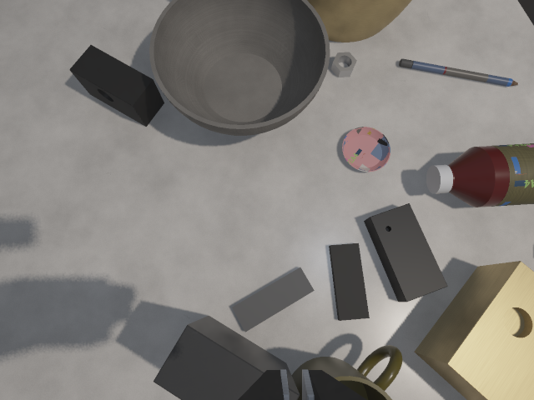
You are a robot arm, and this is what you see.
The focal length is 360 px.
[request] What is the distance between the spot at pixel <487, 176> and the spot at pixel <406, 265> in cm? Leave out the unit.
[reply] 11.7
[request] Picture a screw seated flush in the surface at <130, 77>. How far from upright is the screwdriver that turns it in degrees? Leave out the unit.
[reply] 0
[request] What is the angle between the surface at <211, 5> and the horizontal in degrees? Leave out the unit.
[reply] 69
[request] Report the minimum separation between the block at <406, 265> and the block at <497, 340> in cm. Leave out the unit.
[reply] 2.0
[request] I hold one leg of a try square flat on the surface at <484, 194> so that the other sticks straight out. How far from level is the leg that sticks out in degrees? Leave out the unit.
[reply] 28
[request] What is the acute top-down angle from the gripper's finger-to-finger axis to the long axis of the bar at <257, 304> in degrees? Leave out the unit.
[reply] 30
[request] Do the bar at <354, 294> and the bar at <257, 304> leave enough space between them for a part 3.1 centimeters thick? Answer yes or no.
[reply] No.
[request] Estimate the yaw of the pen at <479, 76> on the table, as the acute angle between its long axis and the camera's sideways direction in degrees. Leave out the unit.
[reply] 11
